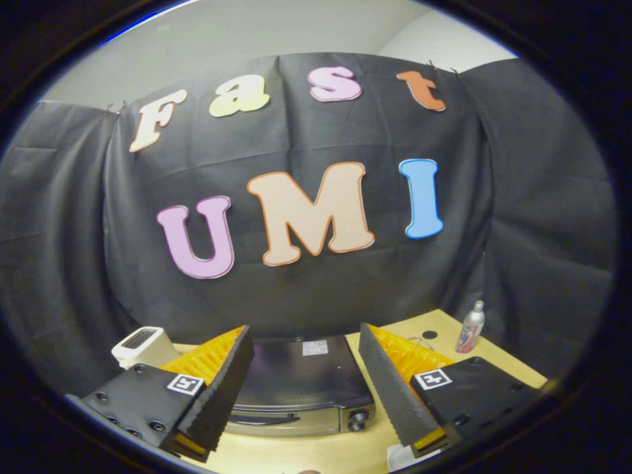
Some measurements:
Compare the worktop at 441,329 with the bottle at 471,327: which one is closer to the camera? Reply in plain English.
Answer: It's the bottle.
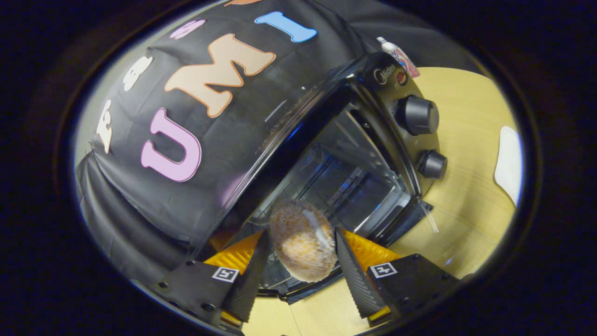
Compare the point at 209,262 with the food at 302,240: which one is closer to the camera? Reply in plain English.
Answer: It's the point at 209,262.
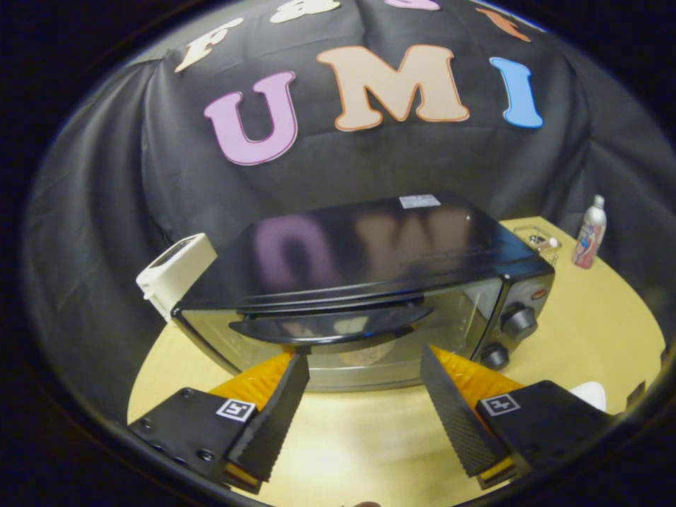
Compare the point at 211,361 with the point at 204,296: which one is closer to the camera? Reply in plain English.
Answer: It's the point at 204,296.
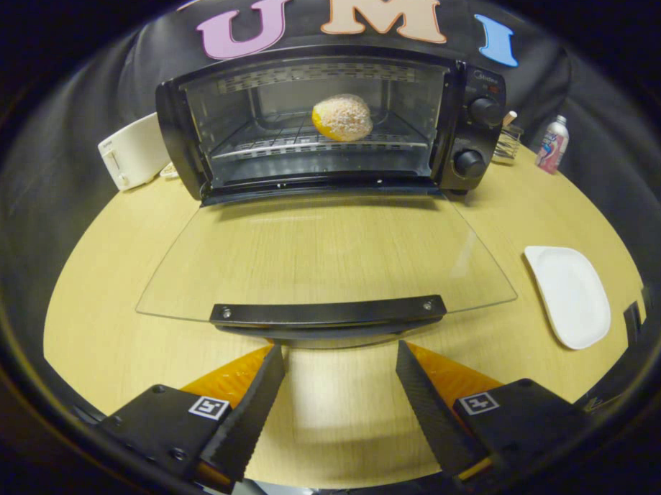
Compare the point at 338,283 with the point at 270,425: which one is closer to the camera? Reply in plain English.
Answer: It's the point at 270,425.
